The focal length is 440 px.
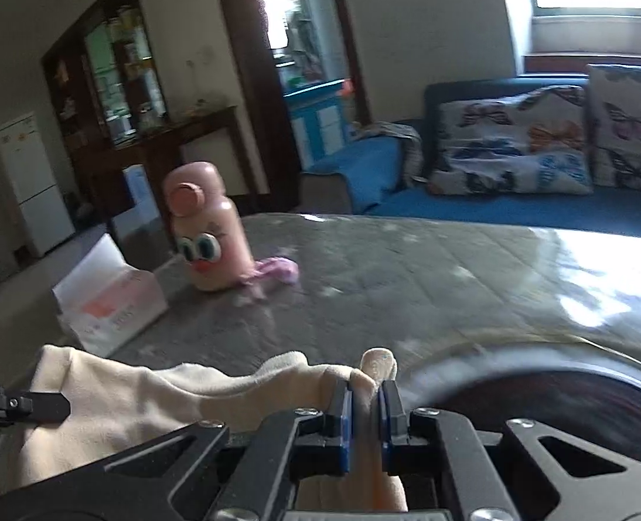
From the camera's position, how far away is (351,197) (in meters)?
1.41

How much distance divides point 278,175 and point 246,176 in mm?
222

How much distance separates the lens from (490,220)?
49.54 inches

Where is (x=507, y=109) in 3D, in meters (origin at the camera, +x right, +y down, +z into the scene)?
(0.698, -0.588, 1.486)

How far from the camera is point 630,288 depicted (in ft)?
1.07

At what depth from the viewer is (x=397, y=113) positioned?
6.668 ft

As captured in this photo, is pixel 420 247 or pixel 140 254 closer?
pixel 420 247

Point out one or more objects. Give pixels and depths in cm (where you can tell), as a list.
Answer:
- white tissue pack (113, 305): 44.6 cm
- small pink cloth (276, 270): 48.2 cm
- cream garment (152, 397)

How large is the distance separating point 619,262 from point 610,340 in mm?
127

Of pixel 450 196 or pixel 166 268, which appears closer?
pixel 166 268

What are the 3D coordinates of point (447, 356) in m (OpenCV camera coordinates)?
(0.098, 0.074, 0.322)

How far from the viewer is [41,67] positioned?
393.5cm

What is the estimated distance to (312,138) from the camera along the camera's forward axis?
336.3 centimetres

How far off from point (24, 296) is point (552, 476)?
406.8 centimetres

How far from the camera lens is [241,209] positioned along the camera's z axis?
3041mm

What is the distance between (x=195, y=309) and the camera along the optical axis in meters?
0.49

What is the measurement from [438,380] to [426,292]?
0.405 feet
